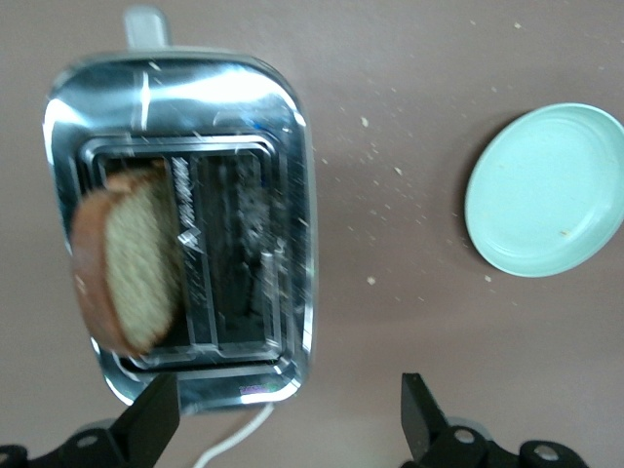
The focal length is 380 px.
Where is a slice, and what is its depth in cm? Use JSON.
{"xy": [127, 257], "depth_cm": 20.4}
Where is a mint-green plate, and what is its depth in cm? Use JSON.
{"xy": [544, 197], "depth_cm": 43.9}
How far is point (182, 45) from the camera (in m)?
0.35
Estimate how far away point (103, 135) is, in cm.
20.3
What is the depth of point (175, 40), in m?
0.35
